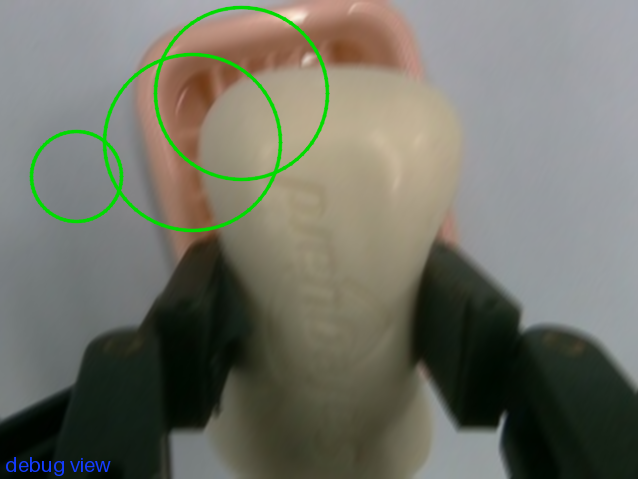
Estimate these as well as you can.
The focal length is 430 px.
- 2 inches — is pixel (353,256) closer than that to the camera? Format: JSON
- {"value": false}
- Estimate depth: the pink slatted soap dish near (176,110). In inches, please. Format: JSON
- {"value_in": 5.1}
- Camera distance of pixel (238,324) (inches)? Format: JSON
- {"value_in": 3.2}
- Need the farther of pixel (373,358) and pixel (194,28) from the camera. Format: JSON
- {"value": "pixel (194,28)"}
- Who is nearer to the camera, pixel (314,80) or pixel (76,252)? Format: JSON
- {"value": "pixel (314,80)"}
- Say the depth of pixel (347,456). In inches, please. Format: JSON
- {"value_in": 3.4}
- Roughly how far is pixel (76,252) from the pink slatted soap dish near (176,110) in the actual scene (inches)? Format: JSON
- {"value_in": 2.5}
